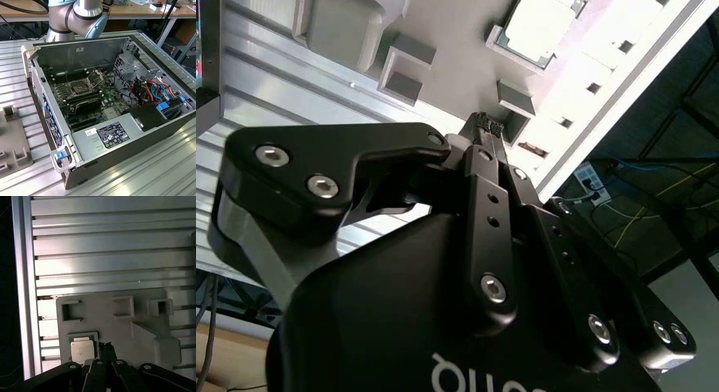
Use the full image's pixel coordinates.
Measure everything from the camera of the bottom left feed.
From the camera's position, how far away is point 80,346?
0.296 metres

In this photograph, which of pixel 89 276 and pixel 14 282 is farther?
pixel 14 282

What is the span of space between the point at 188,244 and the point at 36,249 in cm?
30.5

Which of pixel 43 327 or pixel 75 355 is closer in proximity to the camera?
pixel 75 355

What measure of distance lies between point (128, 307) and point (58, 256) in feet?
0.551

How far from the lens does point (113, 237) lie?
324 mm

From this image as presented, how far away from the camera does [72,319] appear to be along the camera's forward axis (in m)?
0.285

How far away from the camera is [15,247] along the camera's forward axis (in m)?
0.319

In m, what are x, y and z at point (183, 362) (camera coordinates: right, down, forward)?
(0.172, 0.137, 0.322)

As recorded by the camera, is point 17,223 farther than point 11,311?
No

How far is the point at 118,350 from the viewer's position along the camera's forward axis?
31.3cm

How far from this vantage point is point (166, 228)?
32.7 cm

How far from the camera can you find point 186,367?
0.323 metres

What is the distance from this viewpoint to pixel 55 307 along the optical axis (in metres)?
0.317

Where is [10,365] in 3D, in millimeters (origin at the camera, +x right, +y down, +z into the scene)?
(-619, 510, 1117)

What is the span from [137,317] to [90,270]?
0.427 feet

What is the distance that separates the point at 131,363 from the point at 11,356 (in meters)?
1.093
